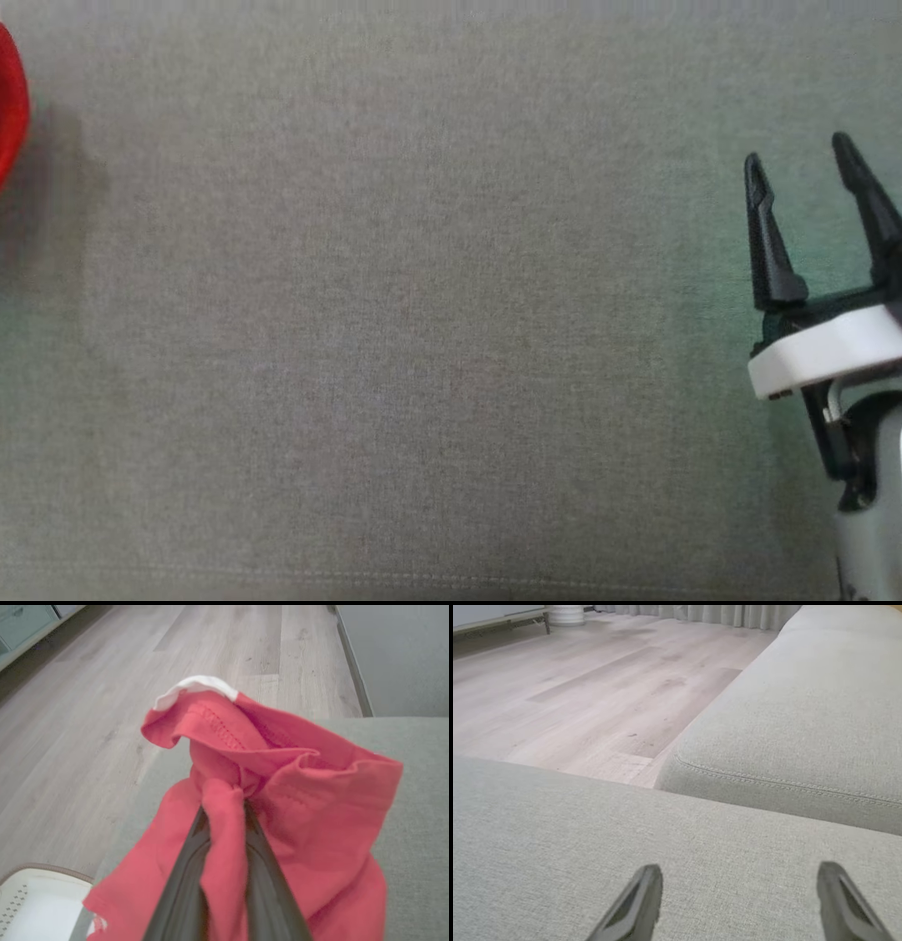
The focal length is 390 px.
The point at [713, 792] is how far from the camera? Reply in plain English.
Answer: The camera depth at the point at [713, 792] is 50.4 centimetres.
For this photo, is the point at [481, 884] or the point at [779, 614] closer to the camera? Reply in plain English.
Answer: Of the two, the point at [481, 884] and the point at [779, 614], the one nearest the camera is the point at [481, 884].
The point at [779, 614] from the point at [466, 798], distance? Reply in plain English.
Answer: The point at [779, 614] and the point at [466, 798] are 342.9 centimetres apart.
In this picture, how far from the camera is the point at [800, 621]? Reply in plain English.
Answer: The distance from the camera to the point at [800, 621] is 162.9 centimetres.
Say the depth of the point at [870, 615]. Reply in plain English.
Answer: The point at [870, 615] appears at a camera distance of 171.4 centimetres.
